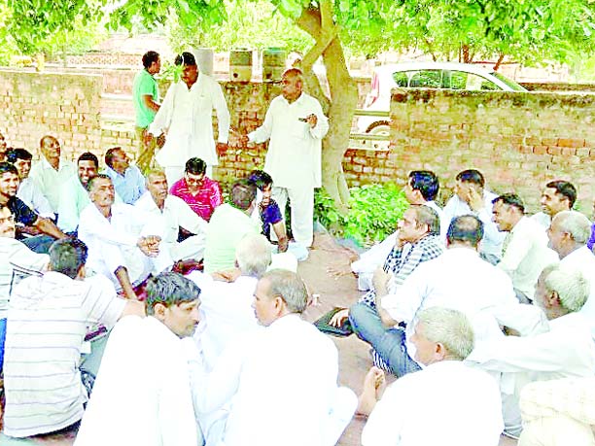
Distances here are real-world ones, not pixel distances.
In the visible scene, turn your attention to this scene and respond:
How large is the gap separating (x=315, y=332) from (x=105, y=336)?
6.89 feet

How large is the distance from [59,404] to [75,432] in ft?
0.88

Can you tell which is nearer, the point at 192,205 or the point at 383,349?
the point at 383,349

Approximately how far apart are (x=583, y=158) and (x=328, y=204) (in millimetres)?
3121

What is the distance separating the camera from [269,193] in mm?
7132

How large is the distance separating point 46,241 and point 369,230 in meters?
3.79

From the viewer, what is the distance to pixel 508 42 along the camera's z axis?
24.5 feet

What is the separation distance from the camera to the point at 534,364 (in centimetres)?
427

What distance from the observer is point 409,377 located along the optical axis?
3.31 meters

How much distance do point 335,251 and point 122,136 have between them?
5.10 m

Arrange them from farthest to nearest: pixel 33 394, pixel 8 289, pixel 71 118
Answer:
pixel 71 118, pixel 8 289, pixel 33 394

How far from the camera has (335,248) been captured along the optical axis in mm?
8629

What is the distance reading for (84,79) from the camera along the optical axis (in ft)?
40.5

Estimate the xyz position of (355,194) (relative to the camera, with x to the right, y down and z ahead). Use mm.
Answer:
(707, -344, 9384)

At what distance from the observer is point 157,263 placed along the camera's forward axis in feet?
21.4

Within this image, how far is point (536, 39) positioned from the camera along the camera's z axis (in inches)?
274

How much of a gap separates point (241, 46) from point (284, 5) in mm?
18073

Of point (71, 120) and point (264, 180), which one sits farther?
point (71, 120)

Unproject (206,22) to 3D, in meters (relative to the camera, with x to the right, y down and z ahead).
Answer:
(-0.68, -1.51, 5.79)

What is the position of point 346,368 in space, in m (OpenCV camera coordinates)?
(0.35, 1.04, 5.47)

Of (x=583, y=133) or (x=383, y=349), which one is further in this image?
(x=583, y=133)

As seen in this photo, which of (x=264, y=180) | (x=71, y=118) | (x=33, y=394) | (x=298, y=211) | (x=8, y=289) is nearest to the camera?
(x=33, y=394)

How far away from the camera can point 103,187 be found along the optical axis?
609 centimetres
